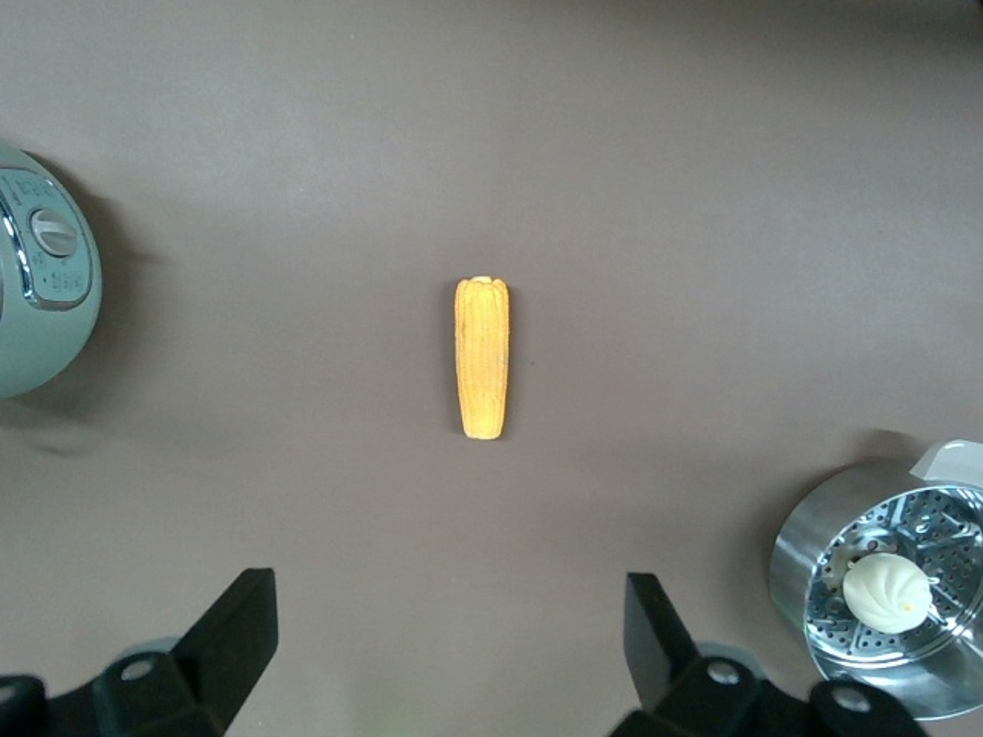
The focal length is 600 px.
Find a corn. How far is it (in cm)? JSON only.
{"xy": [483, 295], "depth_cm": 54.5}
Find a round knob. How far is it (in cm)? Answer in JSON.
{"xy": [56, 234], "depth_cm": 49.4}
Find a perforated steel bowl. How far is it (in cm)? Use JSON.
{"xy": [940, 521], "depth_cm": 61.5}
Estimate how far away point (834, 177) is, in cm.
56.3
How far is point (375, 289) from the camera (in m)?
0.584
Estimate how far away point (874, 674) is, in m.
0.629
